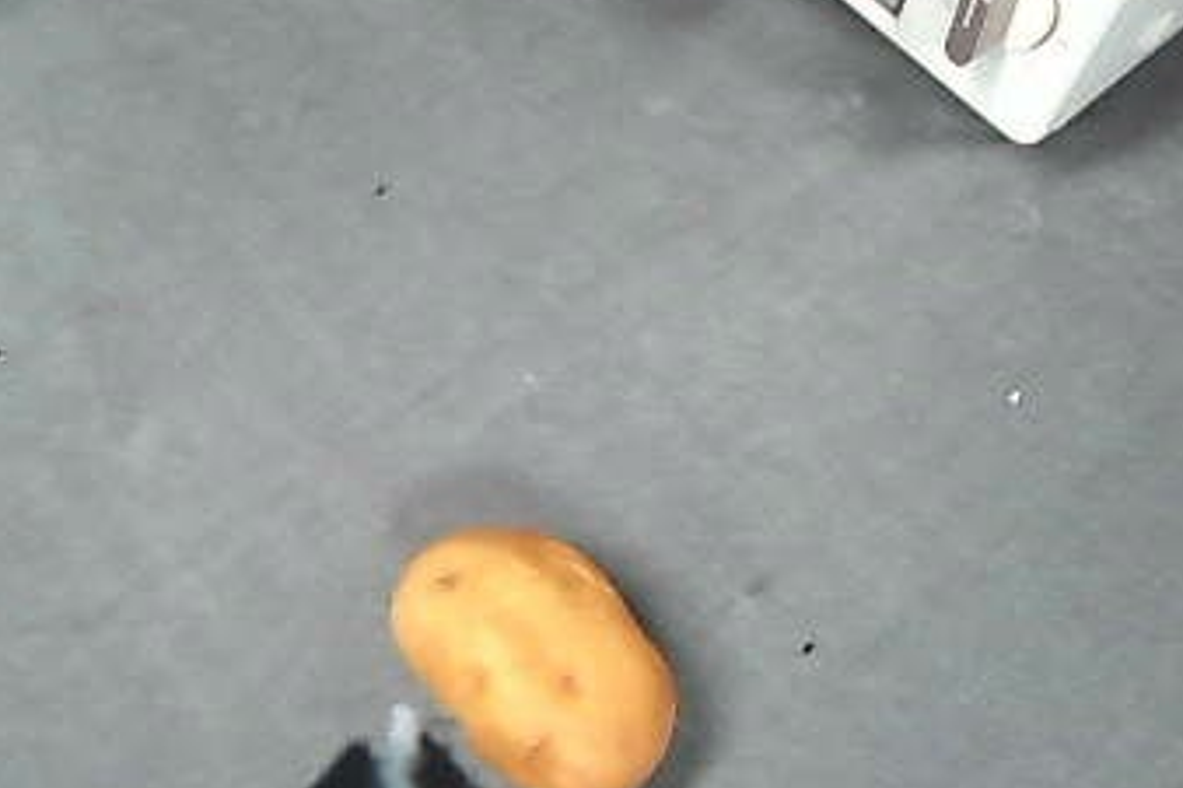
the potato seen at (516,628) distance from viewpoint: 44.0 centimetres
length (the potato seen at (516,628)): 8.9 centimetres
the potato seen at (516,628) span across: 5.7 centimetres
